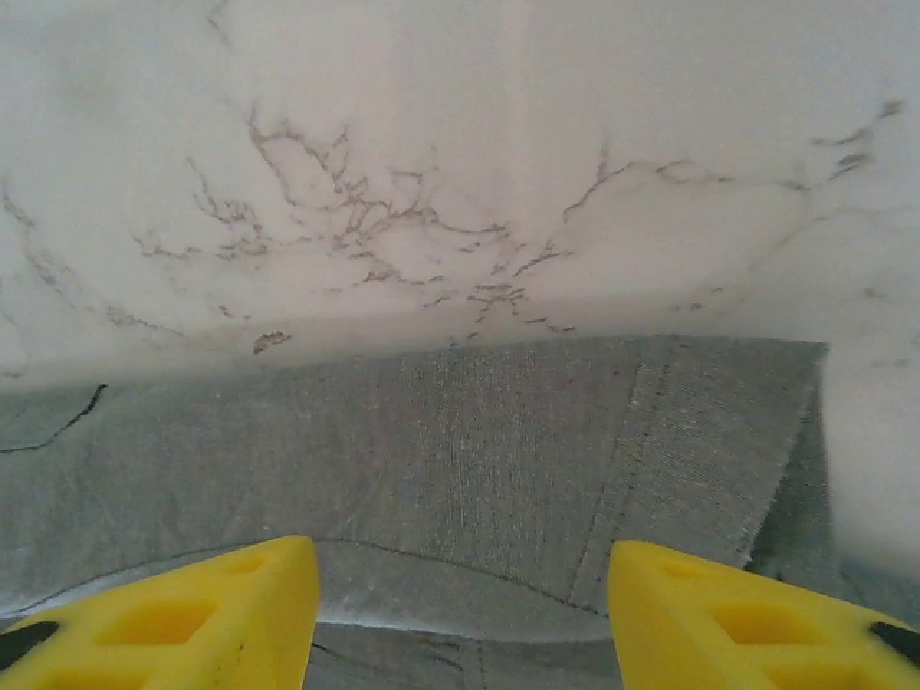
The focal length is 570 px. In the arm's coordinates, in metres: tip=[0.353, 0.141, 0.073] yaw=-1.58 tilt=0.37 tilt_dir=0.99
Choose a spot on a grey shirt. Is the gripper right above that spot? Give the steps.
Grey shirt: at (475, 460)
Where the gripper would land: (523, 457)
Offset right in the image: about -0.012 m
Offset up in the image: about -0.002 m
Image right, in the arm's axes = (cos(yaw), sin(yaw)) = (cos(-1.58), sin(-1.58)) = (-0.009, -1.000)
Image up, in the arm's axes = (-sin(yaw), cos(yaw)) = (1.000, -0.009)
Move = offset right * image right + offset up * image up = -0.012 * (-0.009, -1.000) + (-0.002) * (1.000, -0.009) = (-0.002, 0.012) m
Target = tip + move = (0.353, 0.141) + (-0.002, 0.012) = (0.351, 0.153) m
Distance to move = sqrt((-0.002)^2 + 0.012^2) = 0.012 m
Lined up (within 0.02 m)? 0.012 < 0.02, so yes
